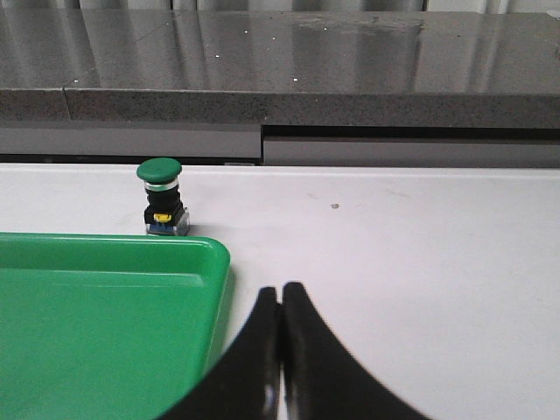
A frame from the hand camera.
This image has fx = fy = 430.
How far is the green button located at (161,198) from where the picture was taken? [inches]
14.9 inches
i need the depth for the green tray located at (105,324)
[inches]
12.7 inches
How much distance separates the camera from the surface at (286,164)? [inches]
21.8 inches
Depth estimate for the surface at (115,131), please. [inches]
21.1 inches
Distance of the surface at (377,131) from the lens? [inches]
21.0 inches
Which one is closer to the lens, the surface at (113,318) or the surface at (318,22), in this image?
The surface at (113,318)
